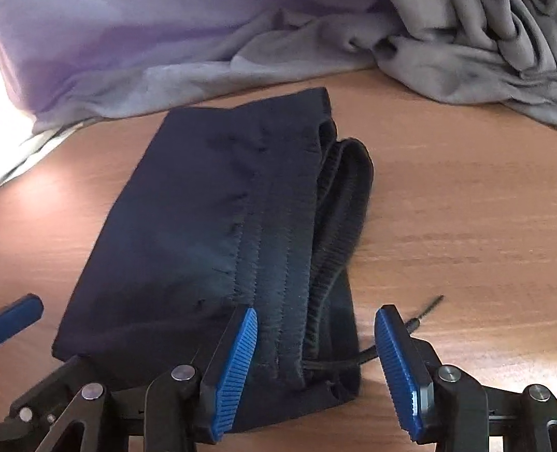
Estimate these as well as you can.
> Which object, the point at (186, 226) or the point at (229, 5), has more distance to the camera?
The point at (229, 5) is further.
> how far is the point at (346, 362) from the point at (481, 405) in real life
Report lengths in m.
Approximately 0.072 metres.
> Which of these two is further from the camera: the point at (481, 405), the point at (346, 362)?
That's the point at (346, 362).
> Could you estimate how far the point at (386, 430) is from the camera, in m?
0.104 metres or so.
> the depth at the point at (321, 283), in m?
It's roughly 0.140 metres from the lens.
